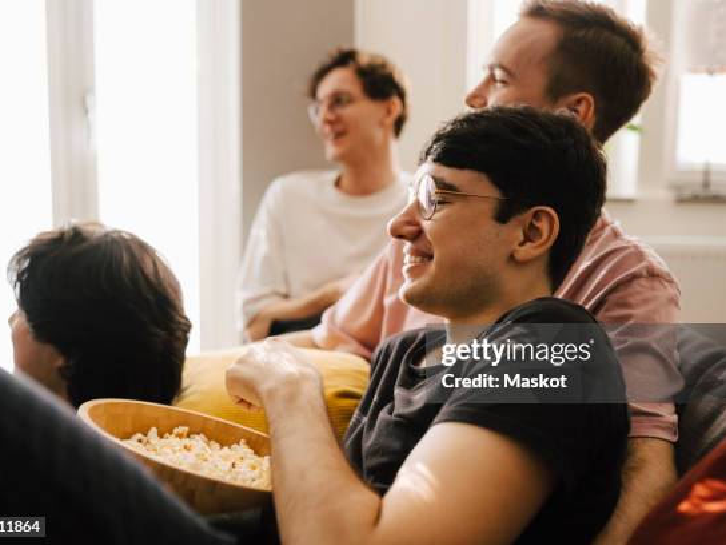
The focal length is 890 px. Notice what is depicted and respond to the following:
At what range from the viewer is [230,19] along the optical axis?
352cm

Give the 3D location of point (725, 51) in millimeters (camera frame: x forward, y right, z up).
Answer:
(3822, 1555, 948)

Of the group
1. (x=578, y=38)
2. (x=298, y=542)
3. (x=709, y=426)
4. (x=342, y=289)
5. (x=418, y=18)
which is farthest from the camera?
(x=418, y=18)

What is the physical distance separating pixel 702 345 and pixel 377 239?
5.49ft

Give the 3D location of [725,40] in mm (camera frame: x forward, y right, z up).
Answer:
(3814, 1552, 992)

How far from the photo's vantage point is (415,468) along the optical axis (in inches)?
36.6

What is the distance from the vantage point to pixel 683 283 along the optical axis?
3.93 meters

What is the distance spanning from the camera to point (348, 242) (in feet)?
9.82

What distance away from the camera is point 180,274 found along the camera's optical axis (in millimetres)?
3573

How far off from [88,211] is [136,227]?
30 cm

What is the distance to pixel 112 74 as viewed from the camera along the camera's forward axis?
3.21 m

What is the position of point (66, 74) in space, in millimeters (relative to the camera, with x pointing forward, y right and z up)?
(2992, -1007, 672)

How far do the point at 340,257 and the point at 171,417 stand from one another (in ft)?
5.62

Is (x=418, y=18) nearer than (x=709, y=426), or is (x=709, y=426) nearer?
(x=709, y=426)

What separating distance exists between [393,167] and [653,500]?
7.10ft

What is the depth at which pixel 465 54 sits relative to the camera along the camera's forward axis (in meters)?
3.88

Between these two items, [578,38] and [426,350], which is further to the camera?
[578,38]

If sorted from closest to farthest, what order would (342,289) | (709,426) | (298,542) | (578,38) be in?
1. (298,542)
2. (709,426)
3. (578,38)
4. (342,289)

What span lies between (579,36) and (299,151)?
1912 mm

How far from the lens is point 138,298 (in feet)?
5.11

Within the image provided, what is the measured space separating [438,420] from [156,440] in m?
0.45

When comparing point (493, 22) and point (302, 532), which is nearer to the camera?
point (302, 532)

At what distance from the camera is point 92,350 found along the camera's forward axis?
5.10ft
